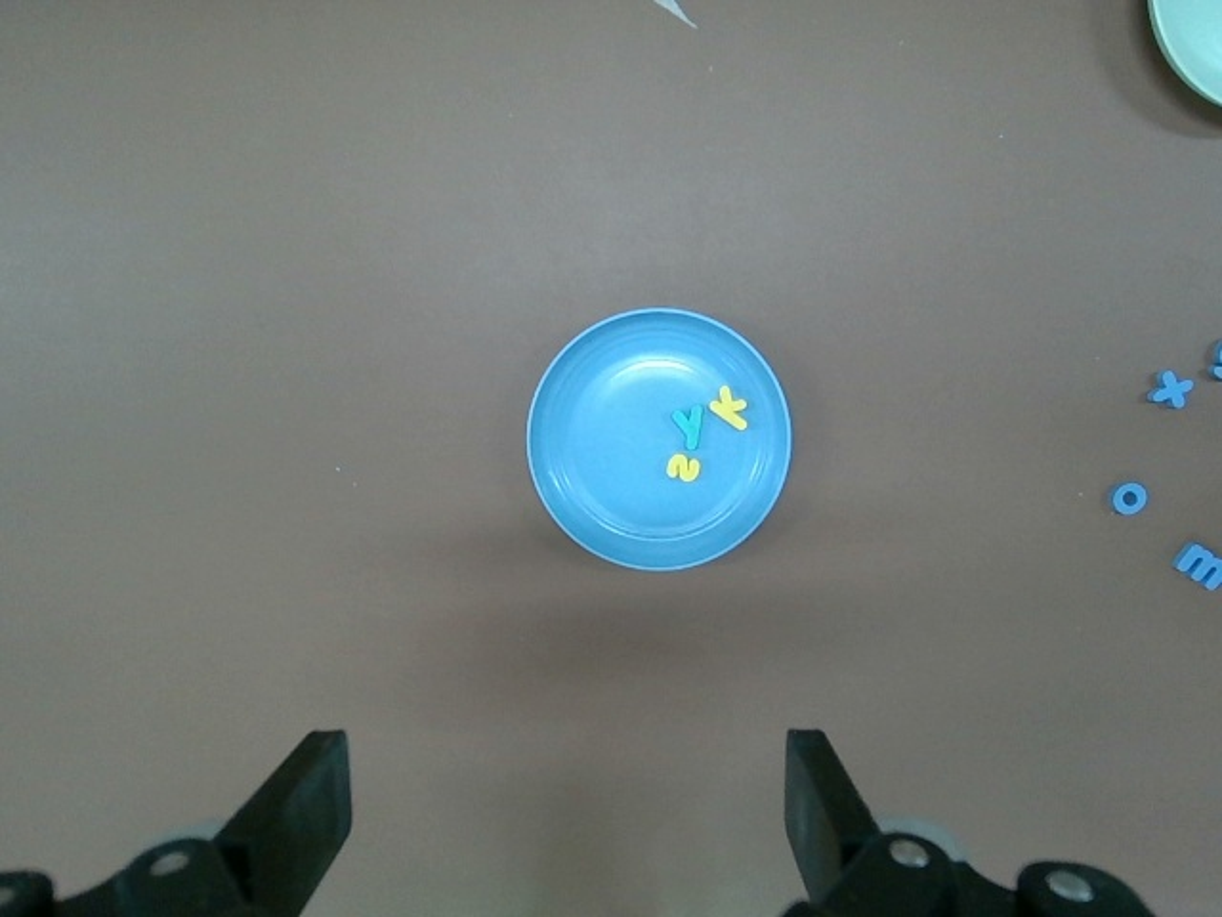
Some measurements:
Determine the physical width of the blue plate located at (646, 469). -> 19.6 cm
